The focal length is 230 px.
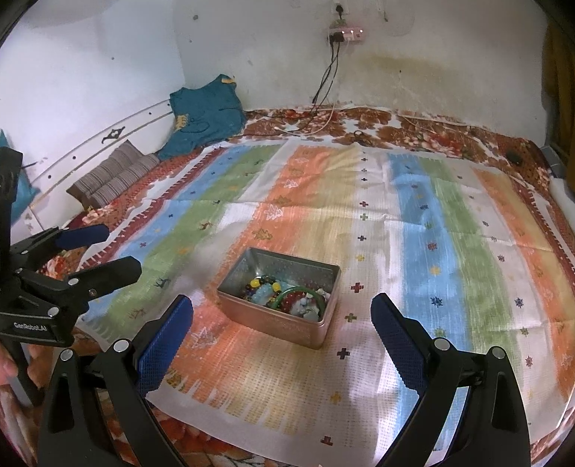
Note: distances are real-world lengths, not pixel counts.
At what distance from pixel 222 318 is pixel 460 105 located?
1242 mm

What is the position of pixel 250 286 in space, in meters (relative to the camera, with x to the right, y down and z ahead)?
(-0.058, 0.082, 0.346)

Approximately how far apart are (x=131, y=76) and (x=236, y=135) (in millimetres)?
710

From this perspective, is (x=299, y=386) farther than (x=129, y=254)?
No

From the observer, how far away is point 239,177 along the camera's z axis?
0.64 m

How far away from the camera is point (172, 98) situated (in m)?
1.04

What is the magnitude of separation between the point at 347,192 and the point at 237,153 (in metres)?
0.47

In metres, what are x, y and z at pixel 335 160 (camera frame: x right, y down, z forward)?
(0.148, -0.225, 0.667)

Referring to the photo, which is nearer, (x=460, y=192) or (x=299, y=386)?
(x=299, y=386)

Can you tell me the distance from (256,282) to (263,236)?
12.1 centimetres

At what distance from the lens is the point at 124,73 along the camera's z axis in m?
0.72

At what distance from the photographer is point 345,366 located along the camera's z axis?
23.0 centimetres

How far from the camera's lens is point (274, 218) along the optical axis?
0.48 meters

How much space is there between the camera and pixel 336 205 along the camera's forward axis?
49.5 centimetres

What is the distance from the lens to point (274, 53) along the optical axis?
0.89m

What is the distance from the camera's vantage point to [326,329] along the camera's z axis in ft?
0.89

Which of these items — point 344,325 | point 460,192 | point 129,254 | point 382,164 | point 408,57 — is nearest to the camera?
point 344,325

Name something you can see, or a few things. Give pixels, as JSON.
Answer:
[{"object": "green bangle", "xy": [299, 293]}]
